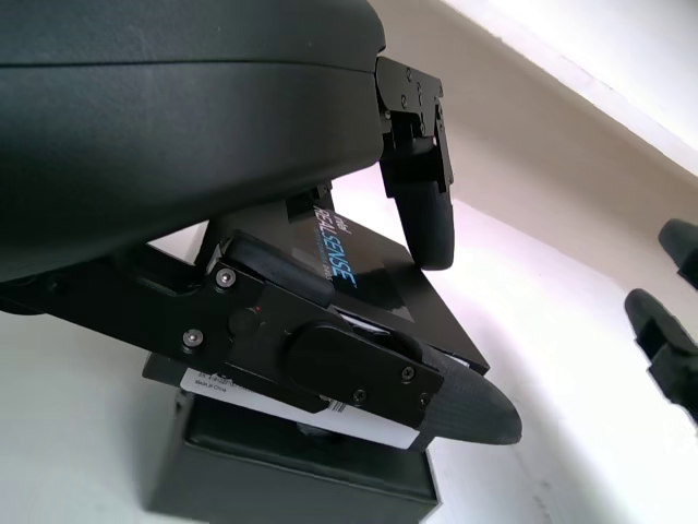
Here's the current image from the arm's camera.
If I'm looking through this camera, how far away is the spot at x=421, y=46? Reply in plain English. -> Judging by eye, the spot at x=421, y=46 is 53.0 cm from the camera.
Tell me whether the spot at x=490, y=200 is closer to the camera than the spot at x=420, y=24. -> nope
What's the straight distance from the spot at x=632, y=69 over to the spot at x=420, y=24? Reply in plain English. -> Going straight from the spot at x=632, y=69 to the spot at x=420, y=24 covers 31.5 cm.
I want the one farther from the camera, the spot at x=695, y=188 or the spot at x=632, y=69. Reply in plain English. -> Looking at the spot at x=695, y=188 and the spot at x=632, y=69, the one further back is the spot at x=695, y=188.
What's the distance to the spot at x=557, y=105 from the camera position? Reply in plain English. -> The spot at x=557, y=105 appears at a camera distance of 59.0 cm.
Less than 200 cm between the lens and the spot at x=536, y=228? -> yep
